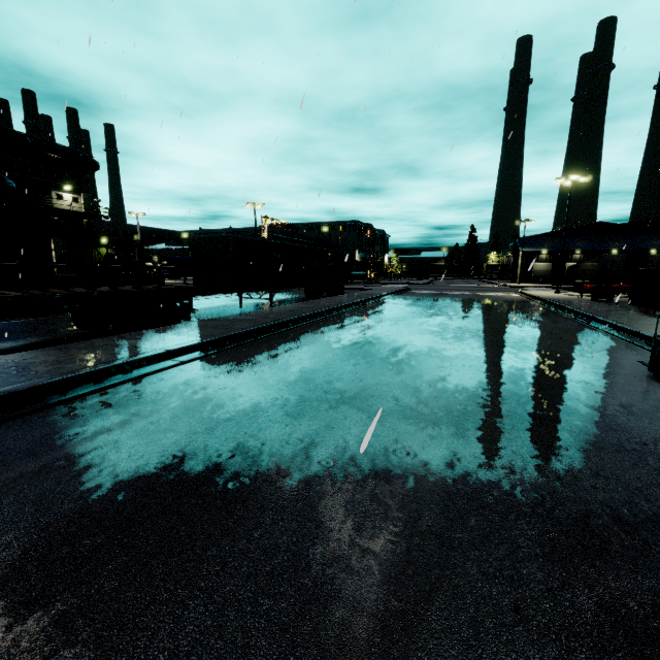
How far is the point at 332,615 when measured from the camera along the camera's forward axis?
80.4 inches

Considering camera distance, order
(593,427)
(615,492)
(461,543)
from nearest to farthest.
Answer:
(461,543)
(615,492)
(593,427)

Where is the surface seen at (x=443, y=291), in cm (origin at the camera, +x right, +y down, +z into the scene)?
(1268, -430, 3672)

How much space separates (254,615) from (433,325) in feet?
40.1

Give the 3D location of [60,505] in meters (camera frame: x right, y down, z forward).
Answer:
(-2.42, 1.58, 2.96)

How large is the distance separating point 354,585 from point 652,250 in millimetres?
67230

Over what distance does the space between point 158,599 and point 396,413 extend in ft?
11.7

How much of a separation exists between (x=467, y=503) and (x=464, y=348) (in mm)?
6823

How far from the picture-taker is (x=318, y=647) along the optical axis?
73.5 inches

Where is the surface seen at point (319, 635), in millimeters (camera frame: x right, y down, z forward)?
(-63, 1783, 1925)

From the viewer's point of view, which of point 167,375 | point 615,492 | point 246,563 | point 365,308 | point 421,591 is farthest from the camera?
point 365,308

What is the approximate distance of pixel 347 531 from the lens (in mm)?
2697

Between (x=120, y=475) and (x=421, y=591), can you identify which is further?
(x=120, y=475)

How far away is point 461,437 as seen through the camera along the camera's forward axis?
13.9 feet

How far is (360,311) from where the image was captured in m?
17.3

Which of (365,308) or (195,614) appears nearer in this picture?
(195,614)

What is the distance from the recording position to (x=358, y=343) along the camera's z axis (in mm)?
9672

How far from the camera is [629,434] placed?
4.37 metres

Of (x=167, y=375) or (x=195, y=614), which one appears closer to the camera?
(x=195, y=614)

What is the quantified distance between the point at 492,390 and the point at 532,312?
46.5ft

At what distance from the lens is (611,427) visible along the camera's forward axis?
4570mm

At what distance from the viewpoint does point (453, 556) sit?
2.47 metres

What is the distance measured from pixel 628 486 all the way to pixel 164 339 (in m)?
9.22
